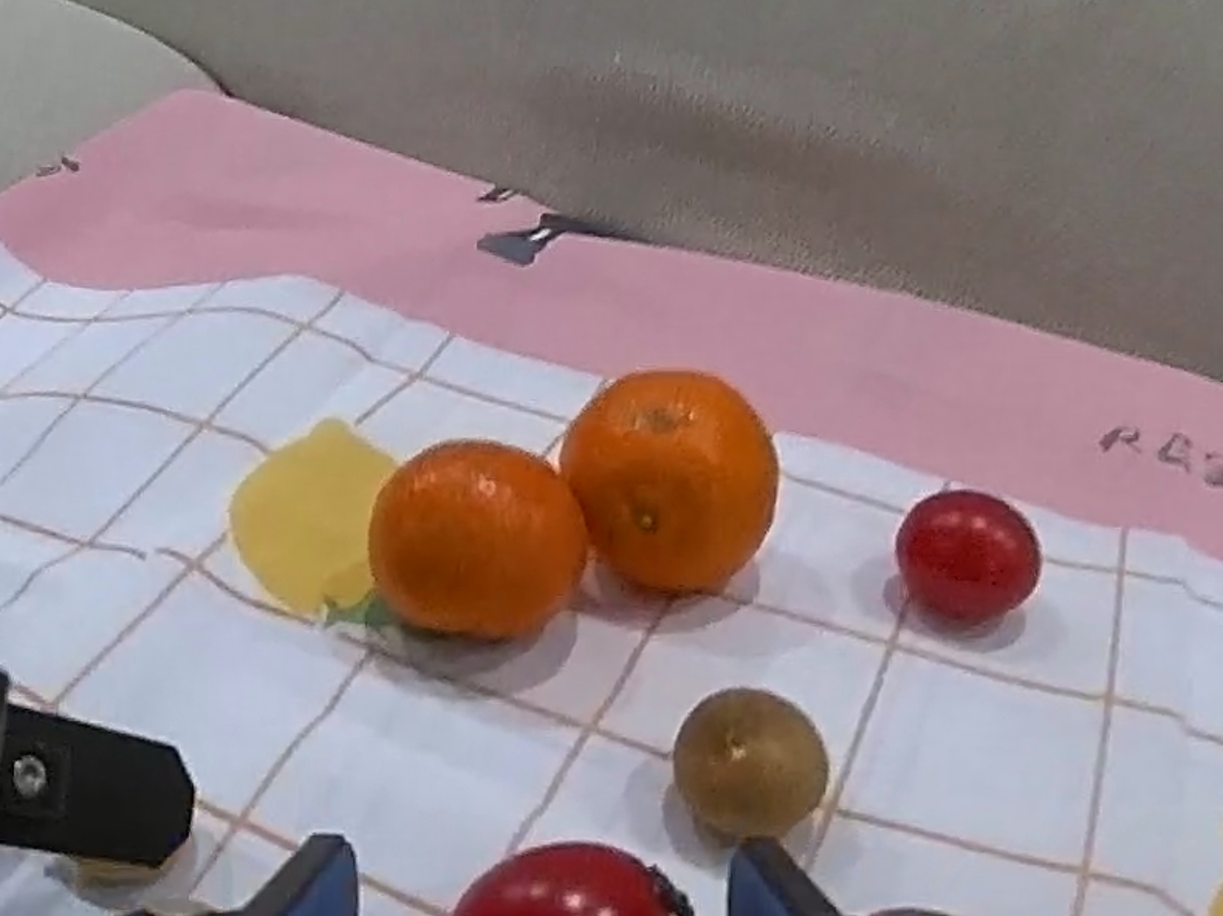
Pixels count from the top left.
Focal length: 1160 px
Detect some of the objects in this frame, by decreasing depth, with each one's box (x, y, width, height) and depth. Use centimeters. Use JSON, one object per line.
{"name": "yellow fruit", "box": [229, 421, 169, 198], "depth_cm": 26.7}
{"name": "red cherry tomato", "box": [895, 490, 147, 134], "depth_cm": 23.5}
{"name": "brown round fruit", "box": [673, 689, 157, 153], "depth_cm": 18.8}

